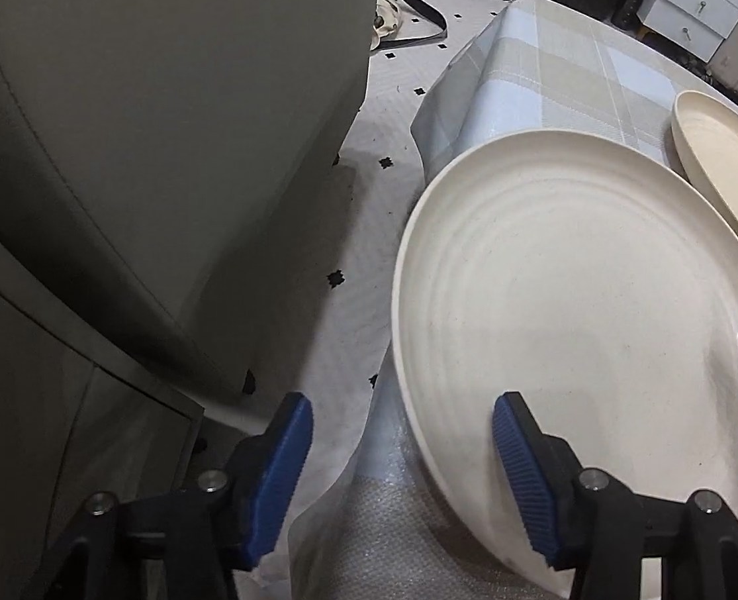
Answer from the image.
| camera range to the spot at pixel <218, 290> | 26 cm |
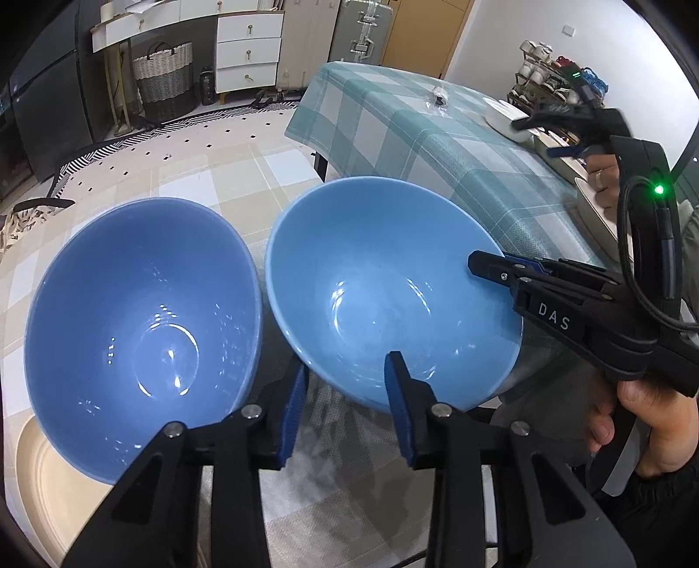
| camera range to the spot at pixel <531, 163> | 35 cm |
